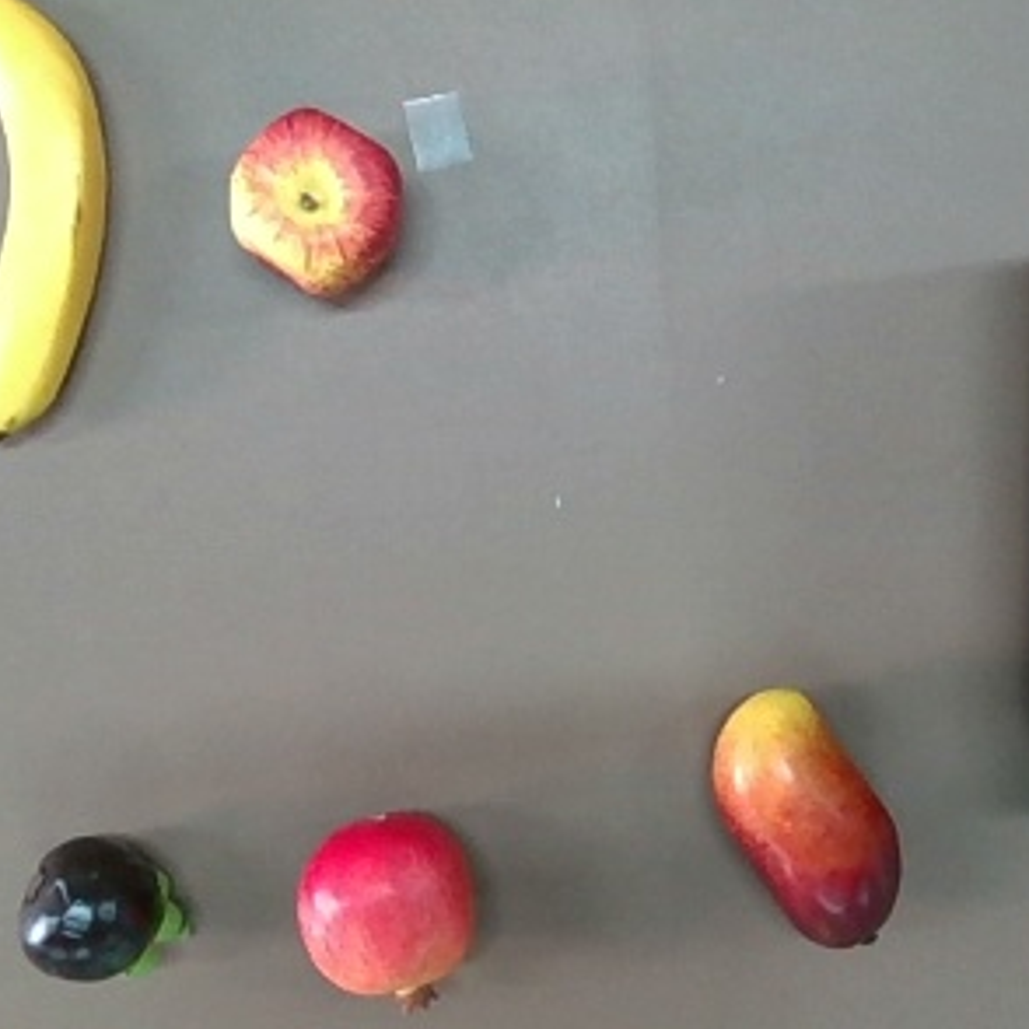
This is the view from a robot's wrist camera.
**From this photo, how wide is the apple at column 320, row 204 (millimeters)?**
Around 68 millimeters

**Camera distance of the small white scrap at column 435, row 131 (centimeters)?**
Around 58.1 centimeters

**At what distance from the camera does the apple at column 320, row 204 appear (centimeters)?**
Around 53.3 centimeters

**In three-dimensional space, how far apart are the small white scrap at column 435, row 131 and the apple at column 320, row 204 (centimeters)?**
Around 7.7 centimeters

